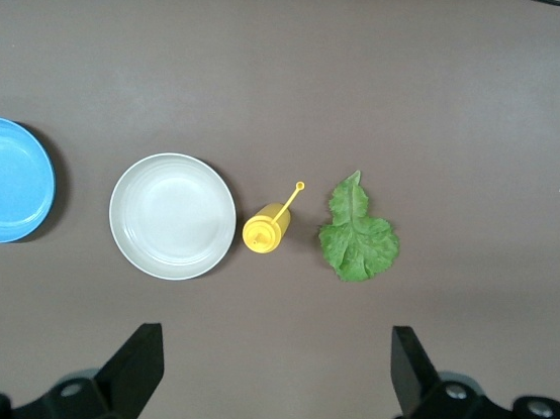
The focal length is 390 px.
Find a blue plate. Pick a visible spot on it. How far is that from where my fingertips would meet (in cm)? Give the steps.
Where the fingertips would meet: at (281, 335), depth ≈ 16.4 cm
Blue plate: at (17, 176), depth ≈ 61.7 cm
Ahead = object depth − fingertip depth = 61.7 − 16.4 = 45.3 cm
Right of the fingertips ≈ -45.0 cm
Down from the fingertips ≈ -8.7 cm
Total distance = √(ahead² + right² + down²) = √(45.3² + (-45.0)² + (-8.7)²) = 64.4 cm
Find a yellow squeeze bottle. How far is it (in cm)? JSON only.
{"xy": [265, 229], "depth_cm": 46.5}
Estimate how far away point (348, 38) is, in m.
0.586
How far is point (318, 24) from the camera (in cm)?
58.6
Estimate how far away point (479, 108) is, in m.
0.589
